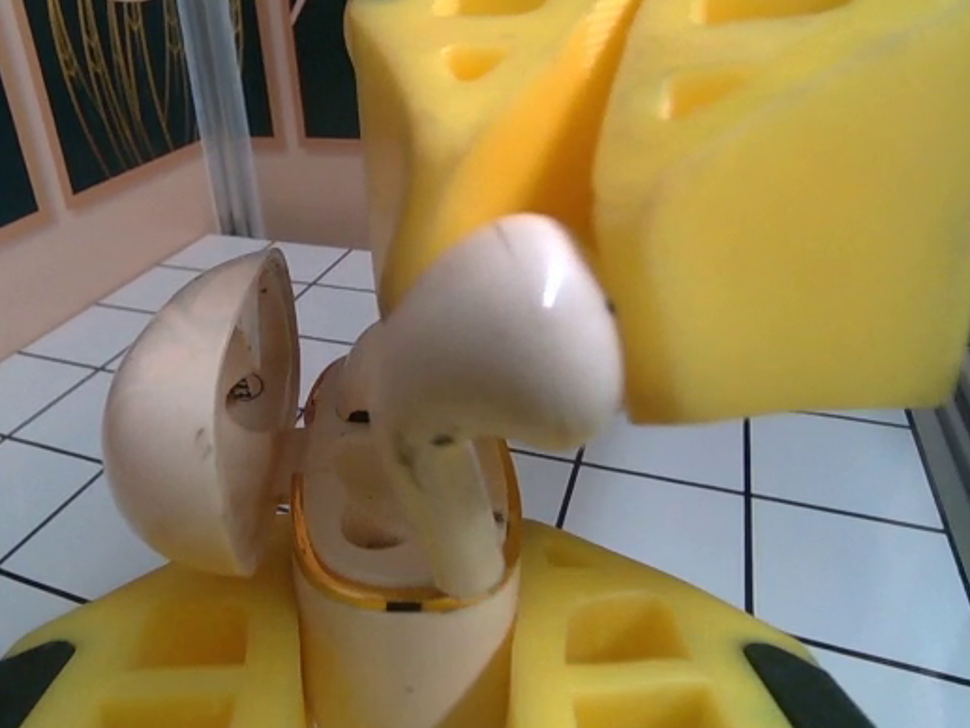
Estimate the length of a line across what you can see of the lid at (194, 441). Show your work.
Real span ~ 3.3 cm
Opposite edges: (171, 558), (230, 264)
Apparent span = sqrt((230 - 171)**2 + (558 - 264)**2) = 300 px
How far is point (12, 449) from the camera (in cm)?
53.5
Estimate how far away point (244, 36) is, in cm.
84.5
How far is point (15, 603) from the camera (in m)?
0.406
